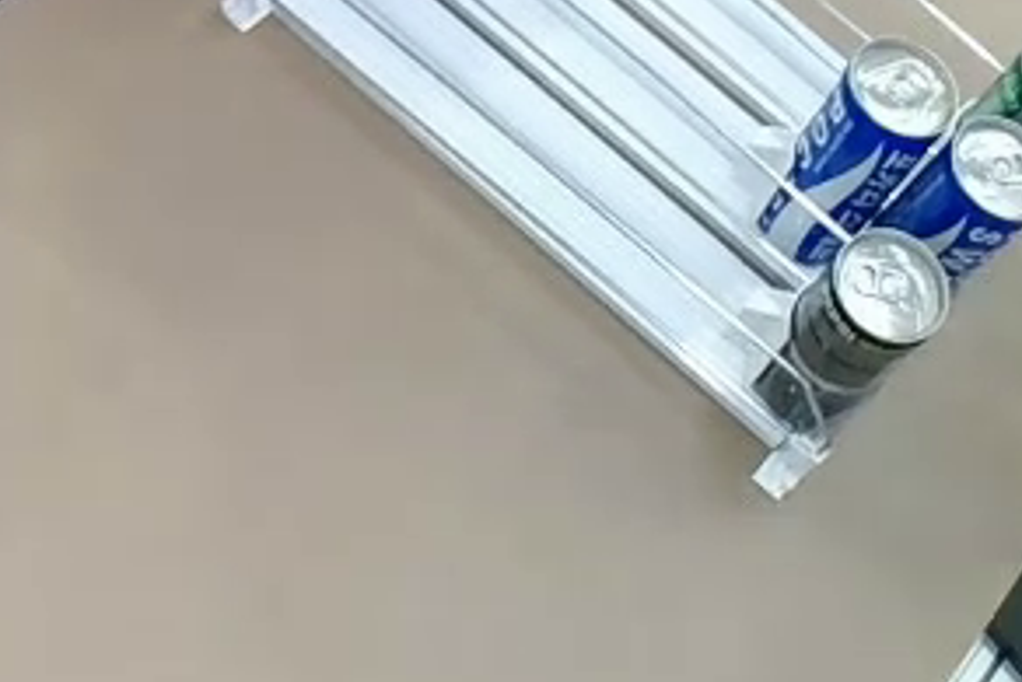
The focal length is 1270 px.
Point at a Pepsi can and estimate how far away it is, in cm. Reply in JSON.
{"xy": [890, 106], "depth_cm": 52.9}
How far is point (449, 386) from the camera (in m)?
0.583
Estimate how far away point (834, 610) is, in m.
0.602
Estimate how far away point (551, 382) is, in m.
0.598
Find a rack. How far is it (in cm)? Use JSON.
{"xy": [558, 19], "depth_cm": 65.8}
